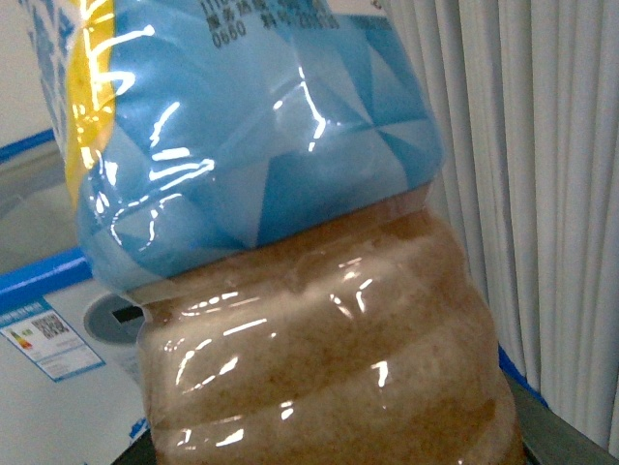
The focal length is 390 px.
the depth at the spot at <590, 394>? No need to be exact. About 46 cm
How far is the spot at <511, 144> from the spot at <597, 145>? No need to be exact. About 10 cm
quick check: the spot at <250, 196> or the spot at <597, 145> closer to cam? The spot at <250, 196>
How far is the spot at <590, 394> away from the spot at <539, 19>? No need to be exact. About 42 cm
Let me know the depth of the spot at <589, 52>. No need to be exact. About 30 cm
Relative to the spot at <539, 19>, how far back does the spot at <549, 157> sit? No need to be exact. About 5 cm
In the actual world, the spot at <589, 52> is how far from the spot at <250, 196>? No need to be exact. About 35 cm
